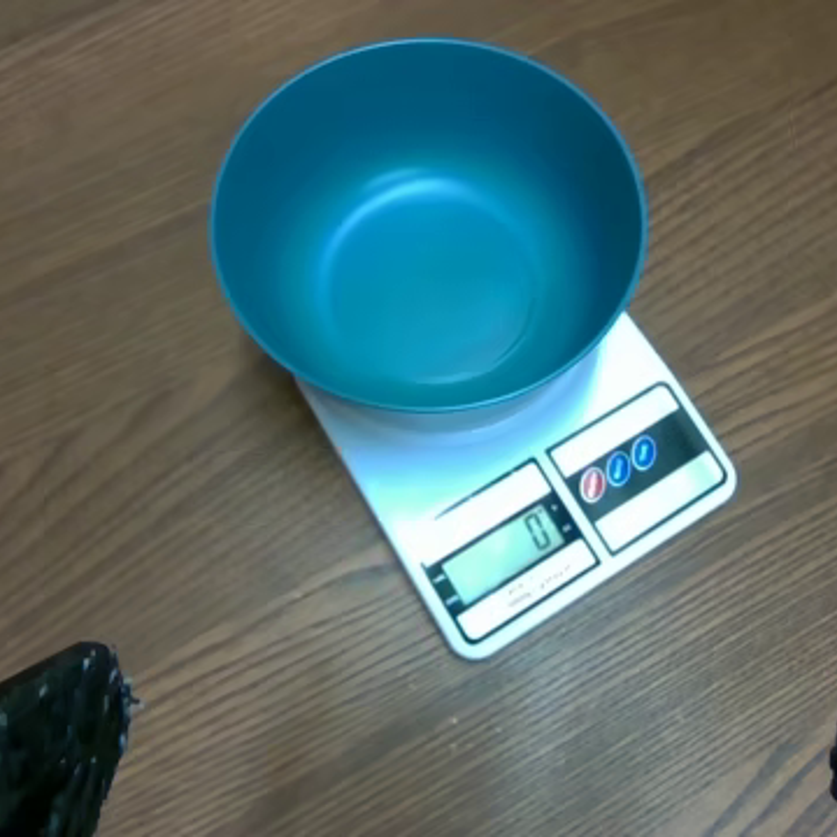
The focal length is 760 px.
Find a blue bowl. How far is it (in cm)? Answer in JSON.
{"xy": [431, 198], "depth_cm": 36.1}
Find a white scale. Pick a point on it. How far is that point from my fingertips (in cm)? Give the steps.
Where the fingertips would meet: pixel (486, 687), depth ≈ 9.5 cm
White scale: pixel (528, 491), depth ≈ 33.7 cm
Forward = object depth - fingertip depth = 33.7 - 9.5 = 24.2 cm
Right of the fingertips ≈ 1.6 cm
Down from the fingertips ≈ -0.2 cm
Straight-line distance = √(forward² + right² + down²) = √(24.2² + 1.6² + (-0.2)²) = 24.3 cm
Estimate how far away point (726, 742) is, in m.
0.323
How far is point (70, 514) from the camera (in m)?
0.346
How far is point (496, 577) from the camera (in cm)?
32.7
